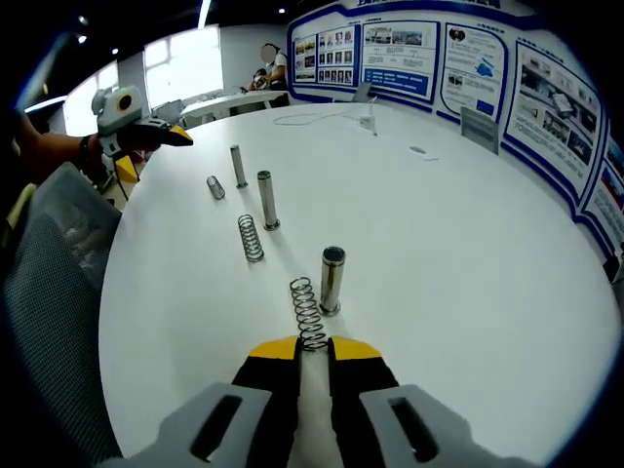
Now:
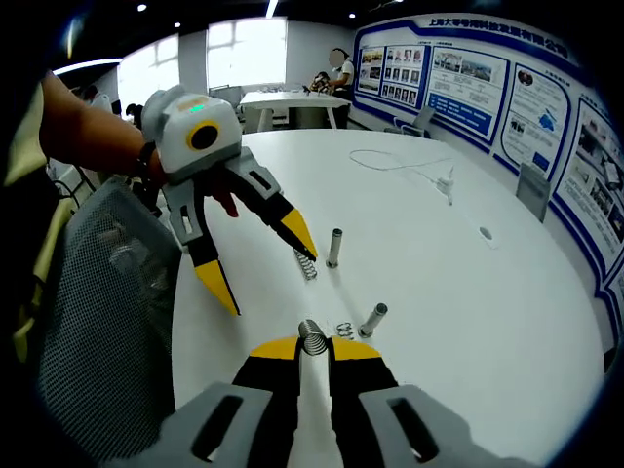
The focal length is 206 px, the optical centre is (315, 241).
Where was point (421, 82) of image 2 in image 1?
[355, 60]
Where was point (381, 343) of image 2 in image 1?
[291, 233]
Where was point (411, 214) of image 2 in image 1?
[329, 144]
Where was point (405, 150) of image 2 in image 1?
[331, 111]
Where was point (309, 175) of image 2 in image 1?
[232, 140]
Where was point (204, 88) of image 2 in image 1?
[146, 110]
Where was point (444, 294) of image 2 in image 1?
[367, 189]
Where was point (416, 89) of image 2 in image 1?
[351, 68]
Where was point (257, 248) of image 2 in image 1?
[179, 193]
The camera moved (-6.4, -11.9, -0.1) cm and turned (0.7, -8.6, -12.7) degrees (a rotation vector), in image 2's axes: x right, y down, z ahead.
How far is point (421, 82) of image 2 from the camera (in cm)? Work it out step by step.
Same point in image 1: (355, 60)
Lens distortion: too large to triangulate
Depth ≈ 190.9 cm
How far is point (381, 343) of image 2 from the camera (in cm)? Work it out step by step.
Same point in image 1: (291, 233)
Lens distortion: too large to triangulate
Depth ≈ 19.8 cm
